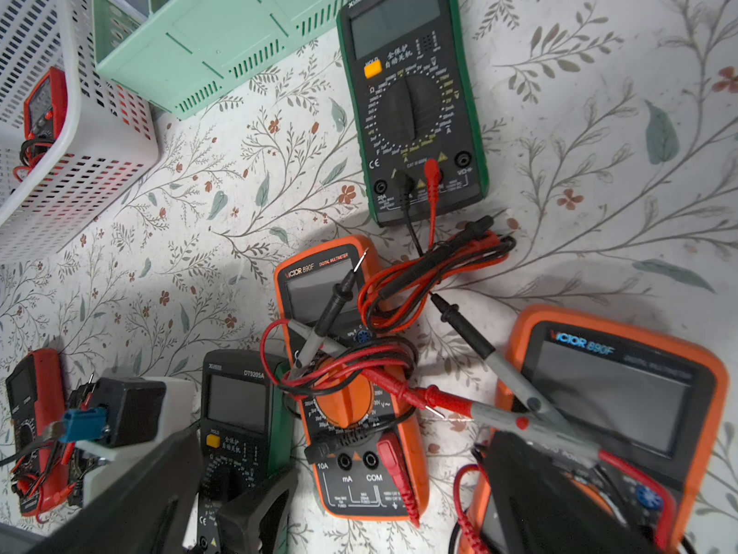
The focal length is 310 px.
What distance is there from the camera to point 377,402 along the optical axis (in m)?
0.204

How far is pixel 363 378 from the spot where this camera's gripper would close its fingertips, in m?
0.110

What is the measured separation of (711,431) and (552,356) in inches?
2.41

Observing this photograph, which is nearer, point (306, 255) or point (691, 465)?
point (691, 465)

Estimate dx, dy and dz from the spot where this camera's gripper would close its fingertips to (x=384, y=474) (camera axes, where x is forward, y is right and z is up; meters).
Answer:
(0.108, 0.016, -0.070)

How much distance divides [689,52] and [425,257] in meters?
0.183

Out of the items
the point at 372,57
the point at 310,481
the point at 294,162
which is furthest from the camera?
the point at 294,162

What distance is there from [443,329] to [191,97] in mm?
346

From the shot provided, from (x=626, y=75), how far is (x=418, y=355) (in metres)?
0.209

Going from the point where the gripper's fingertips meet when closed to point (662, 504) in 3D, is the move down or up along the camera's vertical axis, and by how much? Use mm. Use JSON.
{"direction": "down", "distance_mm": 45}

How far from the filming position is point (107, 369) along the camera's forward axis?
15.11 inches

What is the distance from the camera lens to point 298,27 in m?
0.277

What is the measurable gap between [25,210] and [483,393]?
1.641ft

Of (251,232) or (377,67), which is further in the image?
(251,232)

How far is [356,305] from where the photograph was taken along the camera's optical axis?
0.209 meters

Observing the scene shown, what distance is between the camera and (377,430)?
20.3 centimetres

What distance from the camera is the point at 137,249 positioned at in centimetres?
37.4

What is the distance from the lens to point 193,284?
0.333 m

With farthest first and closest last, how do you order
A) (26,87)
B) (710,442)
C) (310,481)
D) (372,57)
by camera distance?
(26,87) > (310,481) > (372,57) > (710,442)

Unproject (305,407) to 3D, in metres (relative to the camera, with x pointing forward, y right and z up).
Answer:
(0.223, -0.047, -0.088)

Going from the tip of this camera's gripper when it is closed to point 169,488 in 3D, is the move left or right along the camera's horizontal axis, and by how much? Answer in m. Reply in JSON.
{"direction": "left", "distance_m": 0.045}

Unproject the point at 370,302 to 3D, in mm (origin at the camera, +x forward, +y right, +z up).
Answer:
(192, 0, -14)

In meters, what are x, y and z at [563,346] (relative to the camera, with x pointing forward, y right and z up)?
(0.166, 0.098, -0.033)

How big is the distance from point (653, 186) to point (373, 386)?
0.651 feet

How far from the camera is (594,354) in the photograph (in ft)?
0.528

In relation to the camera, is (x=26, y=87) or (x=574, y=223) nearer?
(x=574, y=223)

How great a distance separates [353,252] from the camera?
0.705 ft
